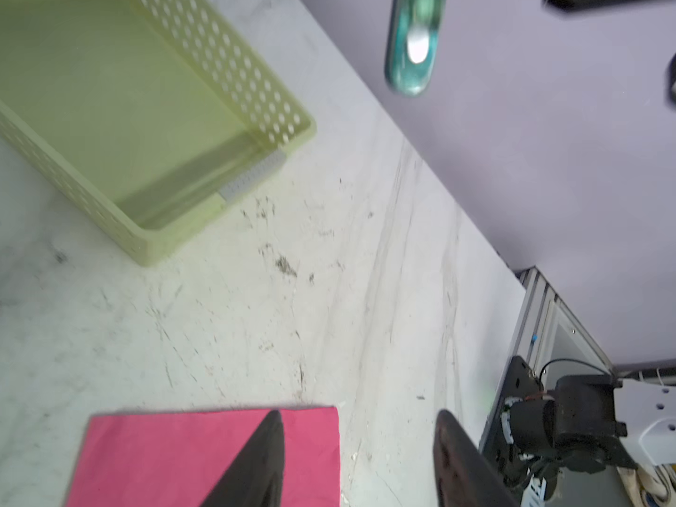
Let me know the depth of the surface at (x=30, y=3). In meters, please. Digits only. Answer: 0.332
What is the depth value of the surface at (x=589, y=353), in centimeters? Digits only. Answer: 60.0
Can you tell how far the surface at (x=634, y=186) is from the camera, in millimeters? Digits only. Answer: 455
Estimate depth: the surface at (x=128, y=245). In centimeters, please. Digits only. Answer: 27.3
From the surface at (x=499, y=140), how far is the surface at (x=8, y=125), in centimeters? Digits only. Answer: 59.9
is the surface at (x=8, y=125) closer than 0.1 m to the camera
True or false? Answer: false
